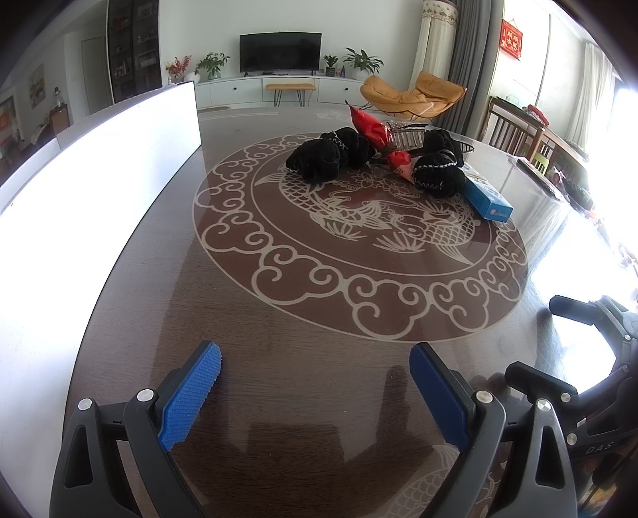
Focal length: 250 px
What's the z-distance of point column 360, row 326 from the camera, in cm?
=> 13.4 cm
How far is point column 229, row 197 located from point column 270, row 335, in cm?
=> 13.9 cm
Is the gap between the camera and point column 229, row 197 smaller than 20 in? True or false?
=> True
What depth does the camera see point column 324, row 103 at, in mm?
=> 2151 mm
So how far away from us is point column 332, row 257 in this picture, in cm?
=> 16.5 cm
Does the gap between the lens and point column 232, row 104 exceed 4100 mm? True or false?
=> False
